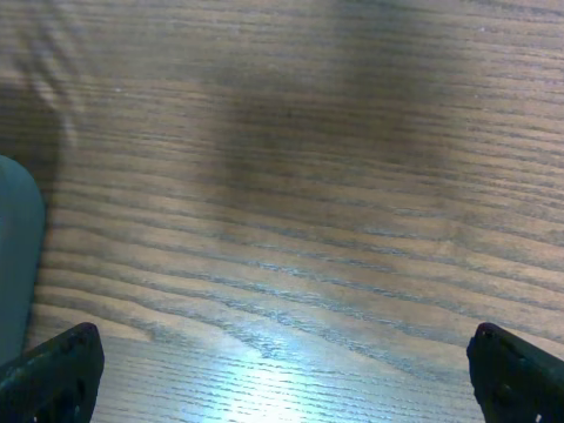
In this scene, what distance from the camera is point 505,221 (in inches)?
7.50

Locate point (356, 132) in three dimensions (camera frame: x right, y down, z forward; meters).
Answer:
(0.039, -0.042, 0.200)

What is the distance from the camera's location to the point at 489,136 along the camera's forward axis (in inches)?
7.64

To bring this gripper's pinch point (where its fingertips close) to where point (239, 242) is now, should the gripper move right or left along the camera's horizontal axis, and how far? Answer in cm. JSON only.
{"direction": "left", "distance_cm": 2.1}

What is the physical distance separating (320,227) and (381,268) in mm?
37

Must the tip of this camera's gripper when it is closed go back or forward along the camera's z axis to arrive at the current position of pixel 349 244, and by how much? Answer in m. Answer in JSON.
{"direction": "forward", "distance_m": 0.101}

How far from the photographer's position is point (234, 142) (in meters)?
0.206

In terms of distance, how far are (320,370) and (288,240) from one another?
0.068 m

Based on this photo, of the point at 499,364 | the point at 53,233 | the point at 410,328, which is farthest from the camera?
the point at 53,233

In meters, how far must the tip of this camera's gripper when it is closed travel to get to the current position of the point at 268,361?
0.110

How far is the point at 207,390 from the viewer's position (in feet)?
0.648

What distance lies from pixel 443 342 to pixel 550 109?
0.130 metres

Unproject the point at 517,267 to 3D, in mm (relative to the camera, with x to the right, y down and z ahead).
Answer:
(117, 28, 188)

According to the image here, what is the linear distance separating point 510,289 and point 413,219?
59 millimetres

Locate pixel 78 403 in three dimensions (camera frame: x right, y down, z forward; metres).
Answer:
(-0.047, 0.045, 0.088)

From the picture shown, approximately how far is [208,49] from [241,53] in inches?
0.74

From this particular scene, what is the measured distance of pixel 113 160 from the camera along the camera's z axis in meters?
0.212

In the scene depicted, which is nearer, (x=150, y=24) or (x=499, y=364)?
(x=499, y=364)

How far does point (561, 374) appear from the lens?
0.223 feet

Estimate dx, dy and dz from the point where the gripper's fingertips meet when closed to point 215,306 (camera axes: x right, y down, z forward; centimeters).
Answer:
(-3.4, 1.6, 10.5)

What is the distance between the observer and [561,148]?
190 millimetres

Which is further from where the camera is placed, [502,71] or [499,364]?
[502,71]

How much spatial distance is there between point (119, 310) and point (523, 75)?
24.5 cm

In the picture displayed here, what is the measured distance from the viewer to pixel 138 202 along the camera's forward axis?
0.208 metres

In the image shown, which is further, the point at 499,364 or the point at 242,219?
the point at 242,219

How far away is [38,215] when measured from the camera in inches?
7.99

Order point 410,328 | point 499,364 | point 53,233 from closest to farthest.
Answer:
point 499,364 < point 410,328 < point 53,233
